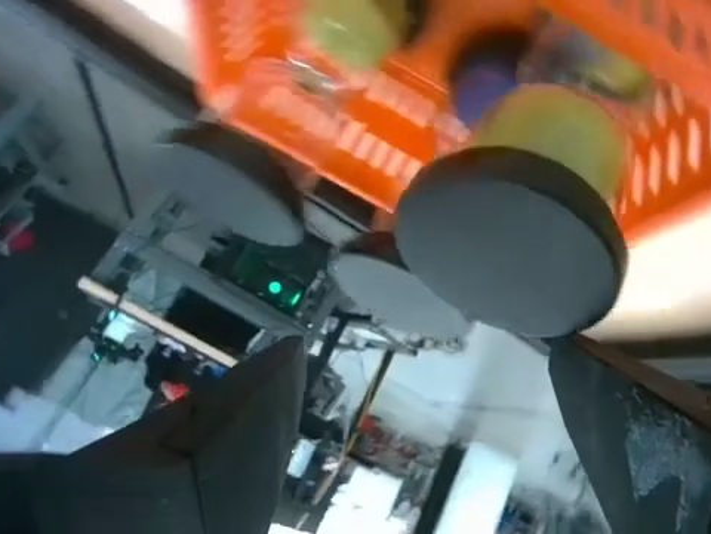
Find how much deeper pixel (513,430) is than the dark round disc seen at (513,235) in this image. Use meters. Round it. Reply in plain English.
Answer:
3.4 m more distance.
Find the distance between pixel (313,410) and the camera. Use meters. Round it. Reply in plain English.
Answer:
3.1 m, roughly.
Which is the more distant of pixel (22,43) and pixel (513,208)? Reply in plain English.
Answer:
Pixel (22,43), I'd say.
